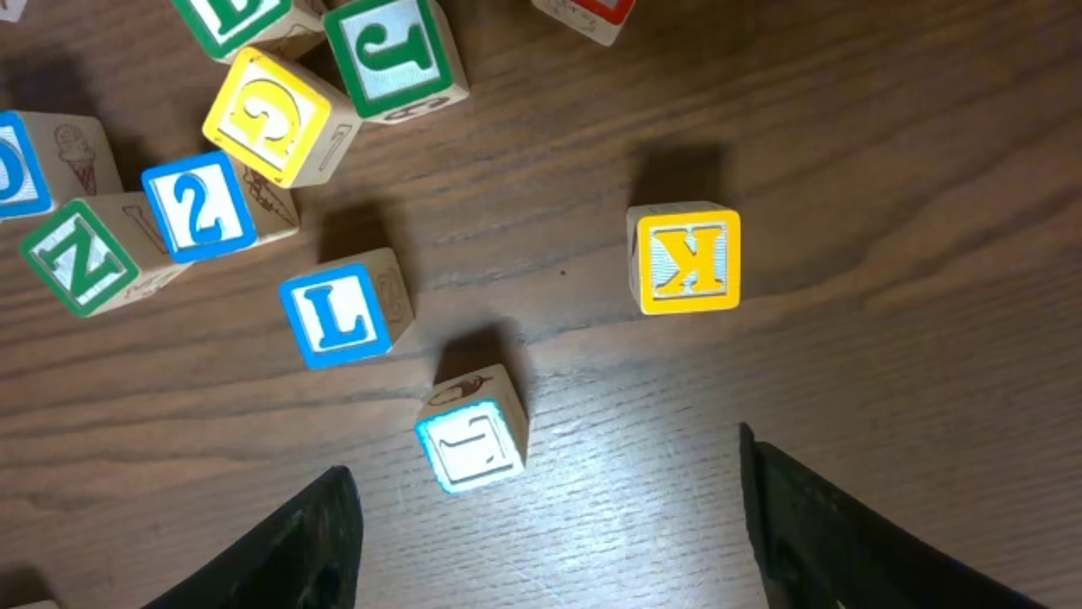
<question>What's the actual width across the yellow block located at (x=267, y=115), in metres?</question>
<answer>approx. 0.030 metres</answer>
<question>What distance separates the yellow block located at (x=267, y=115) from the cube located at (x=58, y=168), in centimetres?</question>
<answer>approx. 7.5 centimetres</answer>
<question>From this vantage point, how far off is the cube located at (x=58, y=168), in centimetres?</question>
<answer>approx. 17.1 centimetres</answer>
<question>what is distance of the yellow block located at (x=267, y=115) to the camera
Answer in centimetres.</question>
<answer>approx. 15.8 centimetres</answer>
